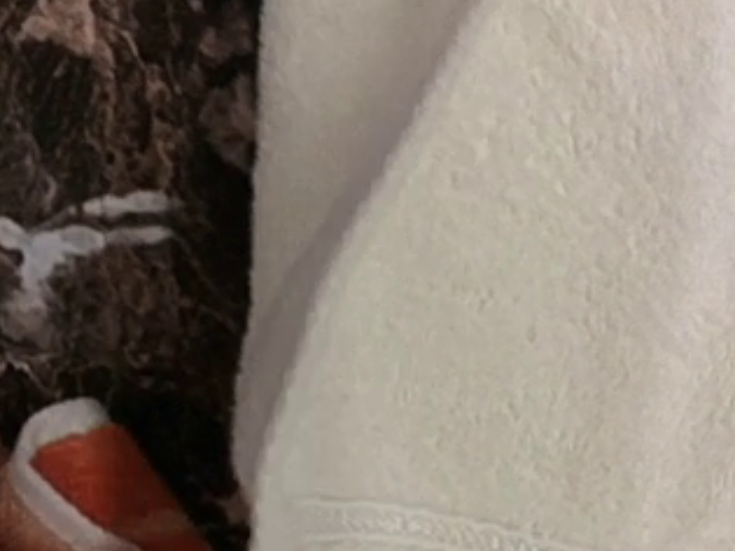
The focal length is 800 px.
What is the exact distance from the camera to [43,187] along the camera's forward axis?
129mm

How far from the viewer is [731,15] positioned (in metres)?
0.117

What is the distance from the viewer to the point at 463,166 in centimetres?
12.3

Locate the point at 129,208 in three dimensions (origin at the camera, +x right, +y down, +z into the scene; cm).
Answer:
(-3.9, -1.1, 12.9)

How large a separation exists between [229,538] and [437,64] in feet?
0.292

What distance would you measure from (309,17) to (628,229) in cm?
6.0

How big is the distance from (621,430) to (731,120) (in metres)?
0.054

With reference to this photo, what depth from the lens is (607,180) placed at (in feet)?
0.407

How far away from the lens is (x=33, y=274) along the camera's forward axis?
132 mm

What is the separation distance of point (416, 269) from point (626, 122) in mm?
41

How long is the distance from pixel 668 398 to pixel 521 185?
4.4cm

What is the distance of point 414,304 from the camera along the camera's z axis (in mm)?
127

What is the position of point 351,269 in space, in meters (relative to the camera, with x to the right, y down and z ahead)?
(-0.003, -0.001, 0.126)

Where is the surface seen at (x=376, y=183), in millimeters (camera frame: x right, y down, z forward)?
(2, -14, 124)

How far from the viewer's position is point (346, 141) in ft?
0.403

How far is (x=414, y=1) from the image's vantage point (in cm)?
12.0

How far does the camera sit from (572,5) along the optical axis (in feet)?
0.391
